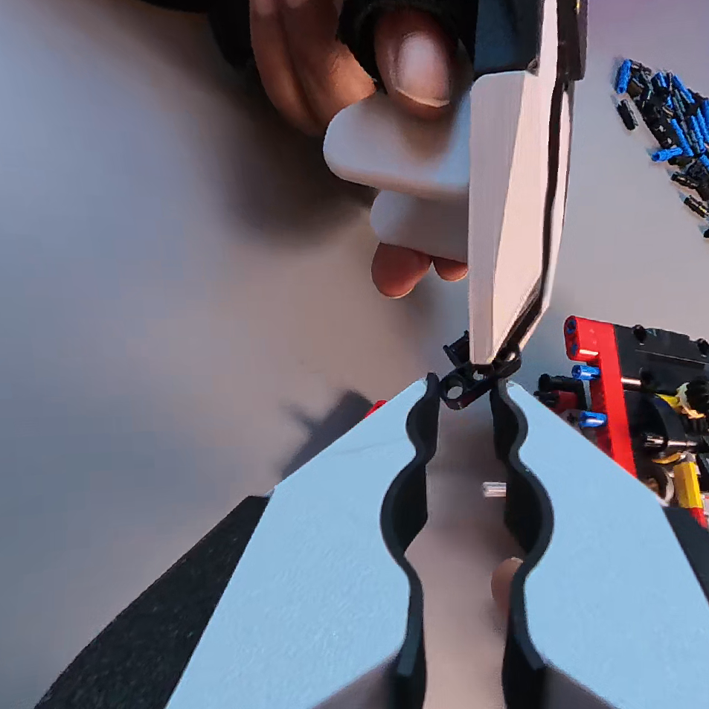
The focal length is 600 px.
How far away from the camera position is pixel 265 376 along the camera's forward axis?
0.197 metres

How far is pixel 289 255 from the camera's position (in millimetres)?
218

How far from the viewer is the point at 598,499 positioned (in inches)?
3.43

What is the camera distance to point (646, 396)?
185 mm

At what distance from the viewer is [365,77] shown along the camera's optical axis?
201 mm

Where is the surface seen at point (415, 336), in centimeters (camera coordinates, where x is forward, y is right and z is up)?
(22.1, 2.4, 0.4)

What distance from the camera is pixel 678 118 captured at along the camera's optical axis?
342 millimetres

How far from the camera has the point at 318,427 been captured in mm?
195

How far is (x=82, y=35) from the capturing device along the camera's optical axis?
0.226 meters

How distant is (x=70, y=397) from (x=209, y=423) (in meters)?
0.034

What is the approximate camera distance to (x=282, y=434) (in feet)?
0.623

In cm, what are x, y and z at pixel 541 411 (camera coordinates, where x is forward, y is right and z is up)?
(11.3, 3.8, -1.2)

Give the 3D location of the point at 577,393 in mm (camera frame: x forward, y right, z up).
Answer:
(204, 81, -15)
